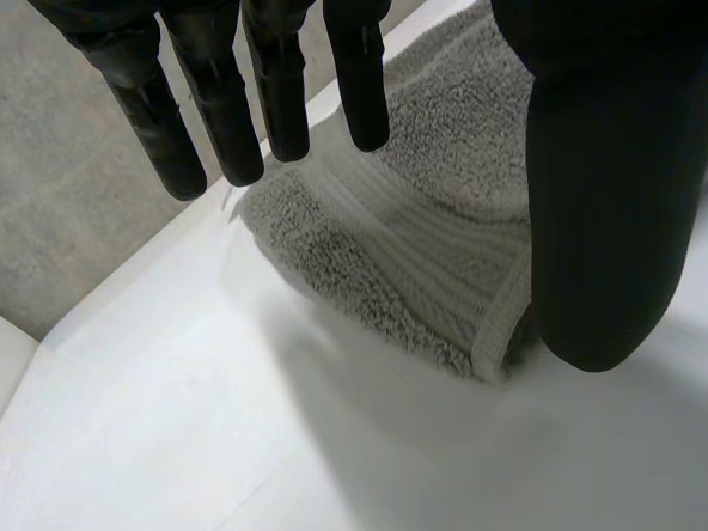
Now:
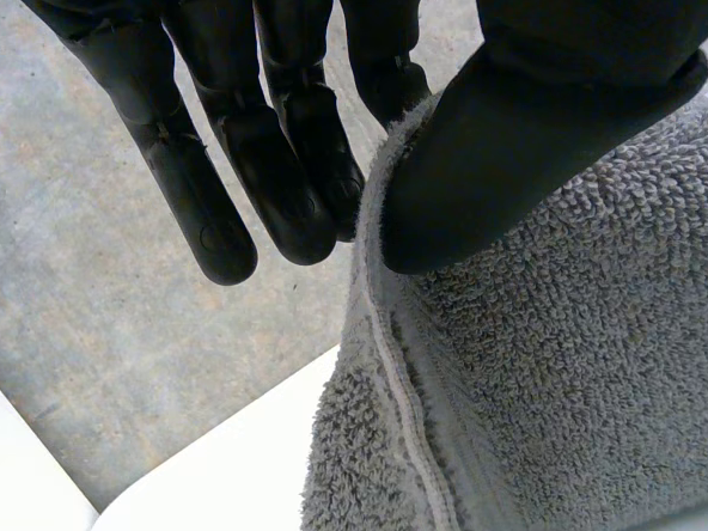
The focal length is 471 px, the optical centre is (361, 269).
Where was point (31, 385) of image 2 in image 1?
out of view
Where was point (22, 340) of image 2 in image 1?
out of view
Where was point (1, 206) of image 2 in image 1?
out of view
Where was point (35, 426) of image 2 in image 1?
out of view
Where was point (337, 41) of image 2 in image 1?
out of view
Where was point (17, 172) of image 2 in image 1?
out of view
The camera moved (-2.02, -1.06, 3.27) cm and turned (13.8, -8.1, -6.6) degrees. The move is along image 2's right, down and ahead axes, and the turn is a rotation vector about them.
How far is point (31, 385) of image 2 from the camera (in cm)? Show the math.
Same point in image 1: out of view, so can't triangulate
Depth by eye ≈ 56.8 cm
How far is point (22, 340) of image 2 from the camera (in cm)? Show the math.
Same point in image 1: out of view, so can't triangulate
Depth by eye ≈ 56.3 cm
